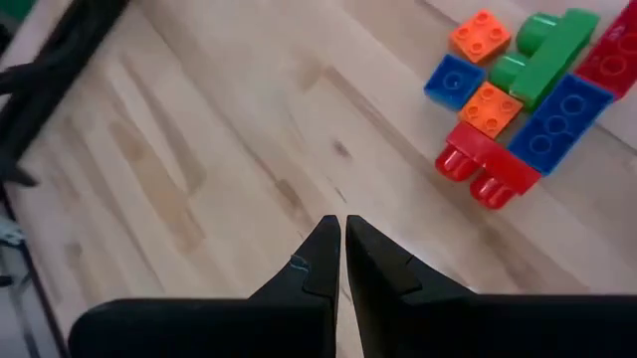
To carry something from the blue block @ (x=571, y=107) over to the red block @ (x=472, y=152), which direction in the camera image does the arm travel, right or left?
Left.
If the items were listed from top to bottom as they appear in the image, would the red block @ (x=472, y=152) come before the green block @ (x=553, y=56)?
No.
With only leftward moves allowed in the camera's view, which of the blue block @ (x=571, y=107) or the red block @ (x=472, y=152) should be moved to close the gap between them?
The blue block.
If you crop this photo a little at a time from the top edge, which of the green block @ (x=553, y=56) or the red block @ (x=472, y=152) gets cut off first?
The green block.
